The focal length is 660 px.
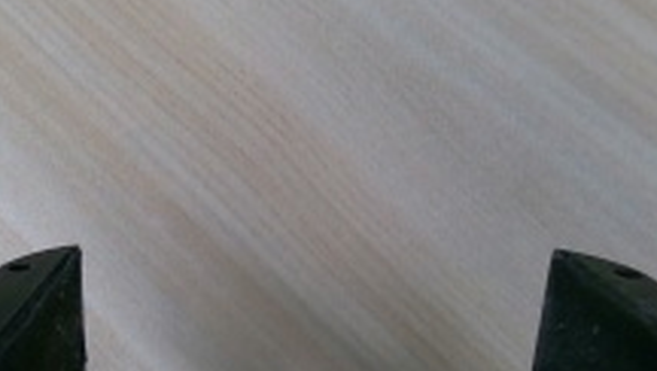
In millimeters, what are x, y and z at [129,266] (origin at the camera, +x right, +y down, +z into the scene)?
(-40, 16, 130)

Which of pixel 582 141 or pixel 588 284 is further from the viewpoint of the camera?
pixel 582 141

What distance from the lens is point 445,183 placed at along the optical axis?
135mm

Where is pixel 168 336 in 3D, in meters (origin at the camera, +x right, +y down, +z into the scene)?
(-0.032, 0.030, 0.128)

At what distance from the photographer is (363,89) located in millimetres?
137

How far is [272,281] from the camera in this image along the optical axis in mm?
131

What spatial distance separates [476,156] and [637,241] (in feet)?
0.113

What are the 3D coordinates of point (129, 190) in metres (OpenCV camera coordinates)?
(-0.041, 0.001, 0.132)

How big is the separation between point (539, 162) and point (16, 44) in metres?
0.110

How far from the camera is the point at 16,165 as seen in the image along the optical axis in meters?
0.132

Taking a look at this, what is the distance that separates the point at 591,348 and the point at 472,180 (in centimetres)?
5.3

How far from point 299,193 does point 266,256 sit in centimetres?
1.4

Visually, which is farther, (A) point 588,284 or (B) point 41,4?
(B) point 41,4

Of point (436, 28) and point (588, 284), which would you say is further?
point (436, 28)

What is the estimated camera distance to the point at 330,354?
129mm

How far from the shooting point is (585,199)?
135 mm

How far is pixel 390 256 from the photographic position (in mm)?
132

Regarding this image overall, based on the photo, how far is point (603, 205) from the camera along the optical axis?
0.135 metres

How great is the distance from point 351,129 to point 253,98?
0.021 m

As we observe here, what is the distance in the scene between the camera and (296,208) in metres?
0.133

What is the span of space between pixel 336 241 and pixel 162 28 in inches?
2.24
